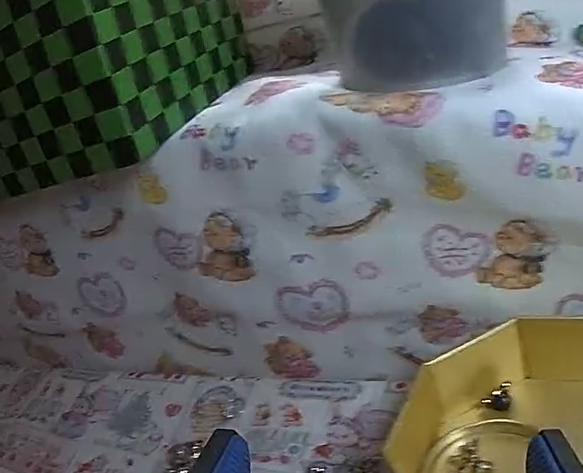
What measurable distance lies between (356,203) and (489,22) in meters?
0.096

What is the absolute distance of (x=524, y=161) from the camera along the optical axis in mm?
178

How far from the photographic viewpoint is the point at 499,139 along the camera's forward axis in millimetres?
178

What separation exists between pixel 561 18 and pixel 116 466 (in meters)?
0.342

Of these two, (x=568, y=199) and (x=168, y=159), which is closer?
(x=568, y=199)

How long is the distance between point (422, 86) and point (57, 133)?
15.9 cm

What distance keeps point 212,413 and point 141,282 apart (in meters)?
0.082

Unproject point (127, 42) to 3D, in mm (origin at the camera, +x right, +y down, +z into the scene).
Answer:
(-72, -82, 204)

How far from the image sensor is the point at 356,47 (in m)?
0.206

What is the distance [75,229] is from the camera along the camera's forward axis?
27.7cm

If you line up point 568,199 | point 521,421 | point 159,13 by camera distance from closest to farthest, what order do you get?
point 568,199 → point 521,421 → point 159,13

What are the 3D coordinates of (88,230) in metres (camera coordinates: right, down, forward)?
(-0.112, -0.005, 0.274)

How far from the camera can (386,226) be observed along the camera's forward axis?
22.1cm

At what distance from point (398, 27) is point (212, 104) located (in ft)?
0.370

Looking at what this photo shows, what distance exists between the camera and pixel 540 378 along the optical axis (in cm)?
22.5

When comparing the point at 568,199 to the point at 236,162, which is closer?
the point at 568,199

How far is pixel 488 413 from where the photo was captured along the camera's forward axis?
22.0 cm

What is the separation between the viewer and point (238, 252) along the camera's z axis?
0.818 feet

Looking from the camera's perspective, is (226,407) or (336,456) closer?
(336,456)

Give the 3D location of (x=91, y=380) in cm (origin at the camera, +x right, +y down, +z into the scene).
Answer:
(-13.9, 9.2, 32.8)

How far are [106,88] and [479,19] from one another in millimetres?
151

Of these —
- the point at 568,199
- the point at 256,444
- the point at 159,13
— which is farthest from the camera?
the point at 256,444

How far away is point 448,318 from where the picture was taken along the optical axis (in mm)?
233
